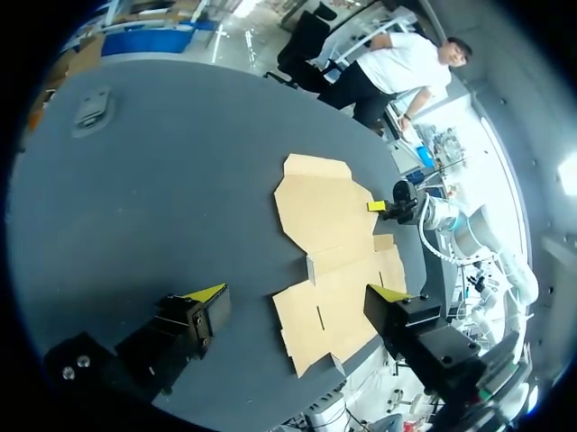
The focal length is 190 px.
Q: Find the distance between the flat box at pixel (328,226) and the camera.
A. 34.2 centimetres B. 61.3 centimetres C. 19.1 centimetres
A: A. 34.2 centimetres
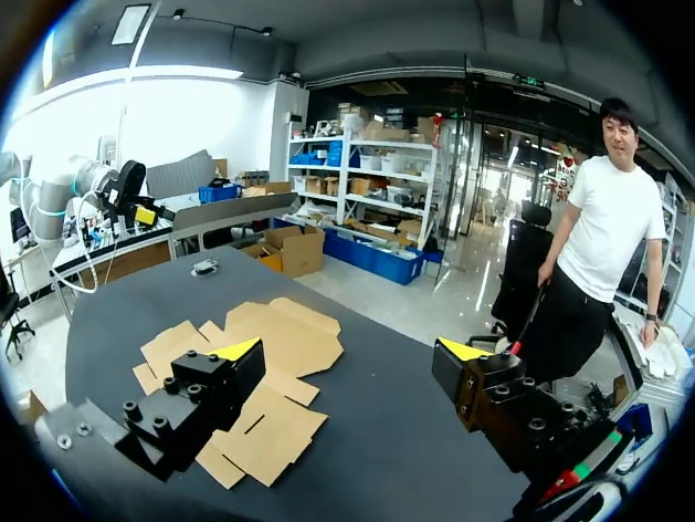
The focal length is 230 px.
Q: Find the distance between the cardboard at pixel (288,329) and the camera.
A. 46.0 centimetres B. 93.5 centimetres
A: A. 46.0 centimetres
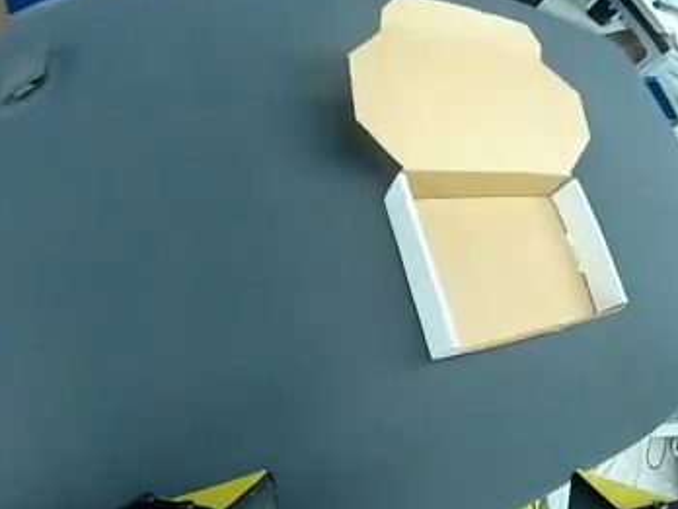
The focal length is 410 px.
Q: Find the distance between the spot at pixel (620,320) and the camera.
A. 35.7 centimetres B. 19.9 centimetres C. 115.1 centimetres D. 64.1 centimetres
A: A. 35.7 centimetres
